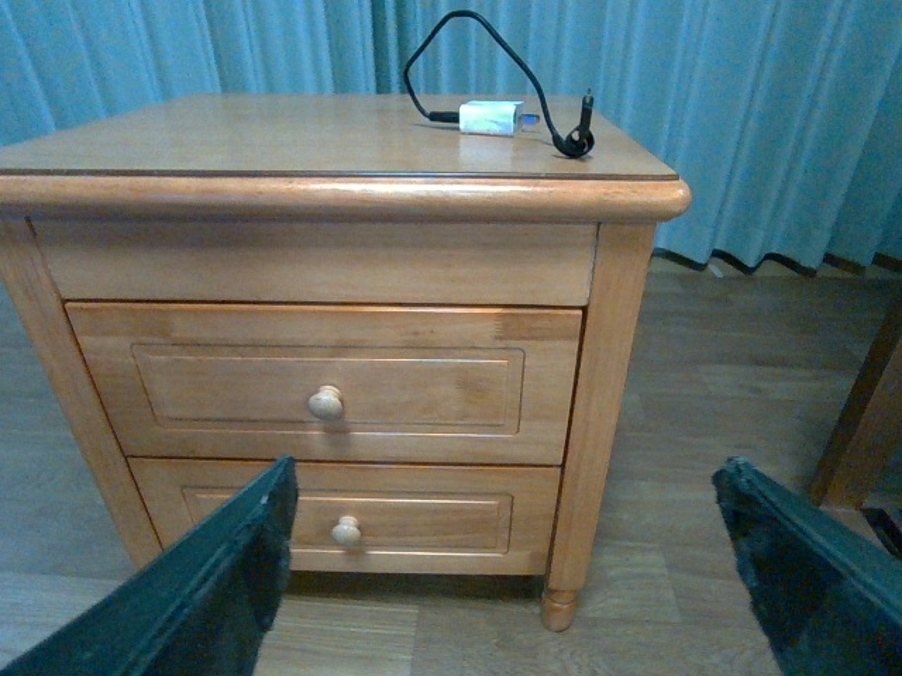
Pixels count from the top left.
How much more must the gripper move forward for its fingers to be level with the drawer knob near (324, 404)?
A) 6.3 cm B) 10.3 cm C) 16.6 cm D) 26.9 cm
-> D
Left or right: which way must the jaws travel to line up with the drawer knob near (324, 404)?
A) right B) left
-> B
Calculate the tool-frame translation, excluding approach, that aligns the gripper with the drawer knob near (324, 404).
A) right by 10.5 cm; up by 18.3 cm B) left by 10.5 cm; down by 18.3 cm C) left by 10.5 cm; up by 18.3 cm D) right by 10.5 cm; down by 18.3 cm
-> B
